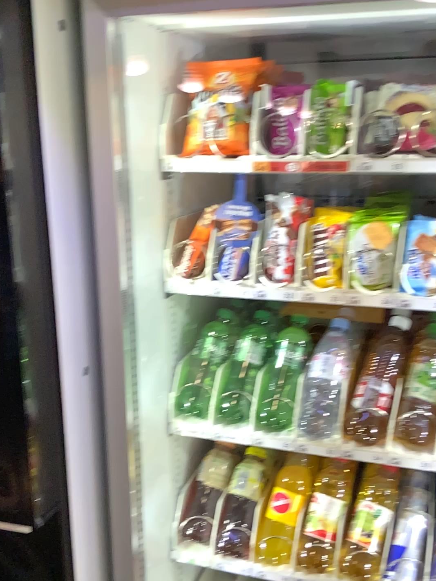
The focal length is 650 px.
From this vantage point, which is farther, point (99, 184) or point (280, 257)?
point (280, 257)

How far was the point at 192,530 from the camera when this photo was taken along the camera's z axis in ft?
4.32

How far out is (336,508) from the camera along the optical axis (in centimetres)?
122

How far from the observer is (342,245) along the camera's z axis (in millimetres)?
1069

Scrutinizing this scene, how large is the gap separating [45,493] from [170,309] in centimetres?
39

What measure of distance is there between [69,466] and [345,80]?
0.83 m

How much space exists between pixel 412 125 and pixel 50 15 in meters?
0.51

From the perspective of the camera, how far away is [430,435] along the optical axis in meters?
1.37

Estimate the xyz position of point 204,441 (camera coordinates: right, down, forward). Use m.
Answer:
(-0.03, 0.31, 1.34)

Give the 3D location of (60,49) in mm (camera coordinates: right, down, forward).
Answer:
(-225, -344, 943)

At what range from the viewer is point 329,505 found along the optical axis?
1.22m

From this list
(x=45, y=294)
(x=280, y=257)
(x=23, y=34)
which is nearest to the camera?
(x=23, y=34)

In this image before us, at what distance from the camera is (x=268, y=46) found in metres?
1.15

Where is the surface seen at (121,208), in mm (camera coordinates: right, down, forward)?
(-160, -135, 1087)

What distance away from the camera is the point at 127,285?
1.12 metres

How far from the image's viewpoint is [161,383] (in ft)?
4.03

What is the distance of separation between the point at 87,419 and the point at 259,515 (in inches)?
15.6

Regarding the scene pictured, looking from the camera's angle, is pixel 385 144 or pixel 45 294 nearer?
pixel 385 144

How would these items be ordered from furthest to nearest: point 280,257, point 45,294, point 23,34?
1. point 280,257
2. point 45,294
3. point 23,34

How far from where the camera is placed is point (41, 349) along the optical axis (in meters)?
0.95

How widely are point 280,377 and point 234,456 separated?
0.23 metres

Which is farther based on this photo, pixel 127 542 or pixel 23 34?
pixel 127 542

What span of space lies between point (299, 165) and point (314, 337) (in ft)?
1.68
